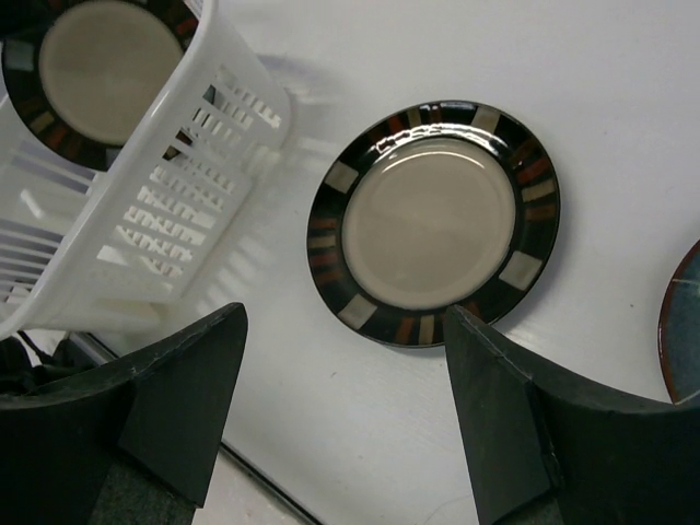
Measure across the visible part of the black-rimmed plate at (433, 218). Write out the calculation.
True size ~ 22.1 cm
Edges: (312, 274), (554, 170)
Size in the image = sqrt((554 - 312)**2 + (274 - 170)**2) = 263 px
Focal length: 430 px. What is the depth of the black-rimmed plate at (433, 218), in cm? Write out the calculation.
Depth = focal length * true size / size in the image = 430 * 22.1 / 263 = 36.1 cm
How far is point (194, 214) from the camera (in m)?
0.465
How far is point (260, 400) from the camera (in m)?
0.413
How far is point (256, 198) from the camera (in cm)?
49.7
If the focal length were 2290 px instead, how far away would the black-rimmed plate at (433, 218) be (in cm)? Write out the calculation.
Depth = focal length * true size / size in the image = 2290 * 22.1 / 263 = 192.4 cm
